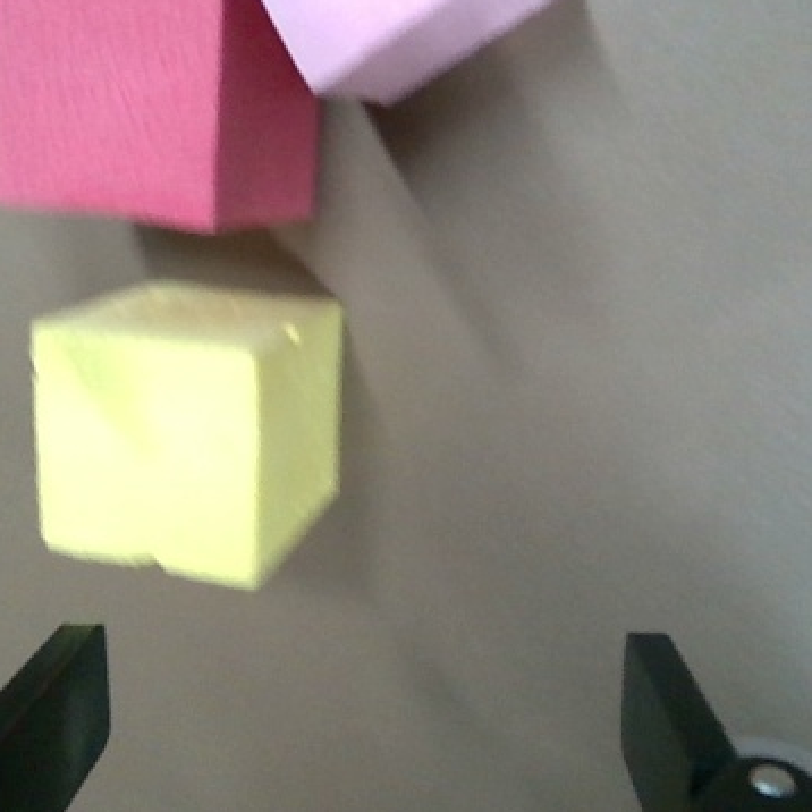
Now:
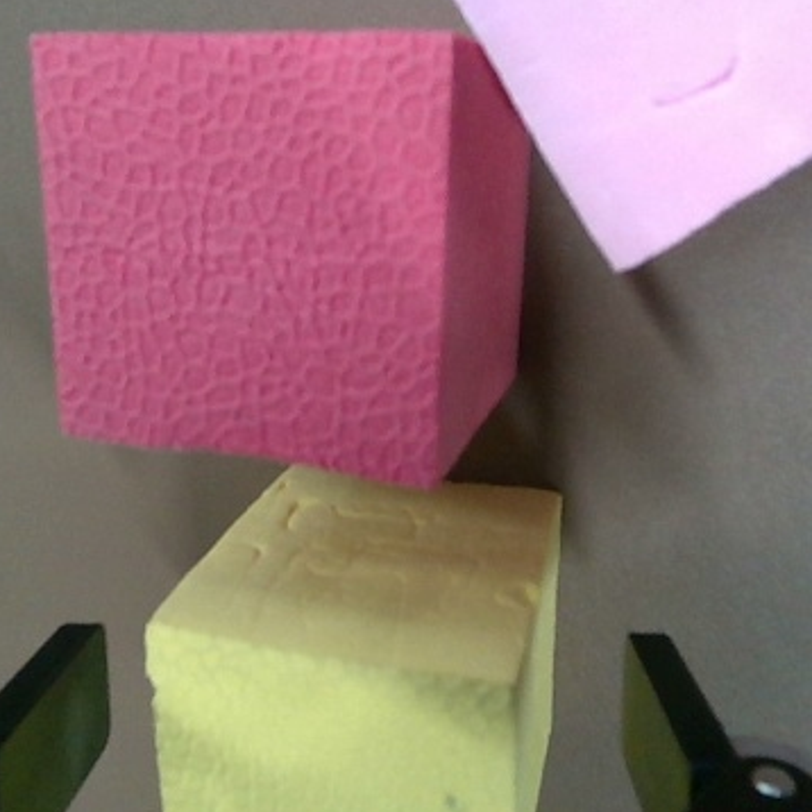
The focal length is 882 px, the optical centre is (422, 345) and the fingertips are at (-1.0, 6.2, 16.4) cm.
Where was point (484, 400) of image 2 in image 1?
[272, 208]
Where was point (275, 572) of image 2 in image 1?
[126, 313]
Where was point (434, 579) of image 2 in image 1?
[230, 322]
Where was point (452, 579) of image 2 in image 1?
[242, 323]
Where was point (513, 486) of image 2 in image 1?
[309, 295]
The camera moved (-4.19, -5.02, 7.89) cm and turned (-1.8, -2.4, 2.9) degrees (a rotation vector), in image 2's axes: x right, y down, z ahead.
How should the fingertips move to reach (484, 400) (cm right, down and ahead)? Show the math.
Same point in image 1: (272, 208)
Lens distortion: small
Without the rotation = (272, 208) rotated by (1.8, 2.4, -2.9) degrees = (302, 187)
Shift in y = 187 - 400 = -213 px
Pixels from centre = 187 - 345 = -158 px
Depth = (focal length * move down - pixels from centre * move ahead) / shift = (882 * (-5.02) - (-158) * 7.89) / (-213) = (-4427.64 - (-1246.62)) / (-213) = -3181.02 / (-213) = 14.9 cm
Right of the camera = (x - centre x) * depth / focal length = (484 - 422) * 14.9 / 882 = 1.0 cm
Down from the camera = (y - centre y) * depth / focal length = (400 - 345) * 14.9 / 882 = 0.9 cm
From the fingertips = (right, down, depth) - fingertips = (1.0, 0.9, 14.9) - (-1.0, 6.2, 16.4) = (2.0, -5.3, -1.5) cm
Would closing now pinch that exact spot? no
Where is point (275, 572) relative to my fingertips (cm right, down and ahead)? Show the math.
Same point in image 1: (126, 313)
Lens distortion: small
Without the rotation = (126, 313) rotated by (1.8, 2.4, -2.9) degrees = (164, 300)
Shift in y = 300 - 572 = -272 px
Pixels from centre = 300 - 345 = -45 px
Depth = (focal length * move down - pixels from centre * move ahead) / shift = (882 * (-5.02) - (-45) * 7.89) / (-272) = (-4427.64 - (-355.05)) / (-272) = -4072.59 / (-272) = 15.0 cm
Right of the camera = (x - centre x) * depth / focal length = (275 - 422) * 15.0 / 882 = -2.5 cm
Down from the camera = (y - centre y) * depth / focal length = (572 - 345) * 15.0 / 882 = 3.9 cm
From the fingertips = (right, down, depth) - fingertips = (-2.5, 3.9, 15.0) - (-1.0, 6.2, 16.4) = (-1.5, -2.3, -1.4) cm
Would closing now pinch that exact spot? no
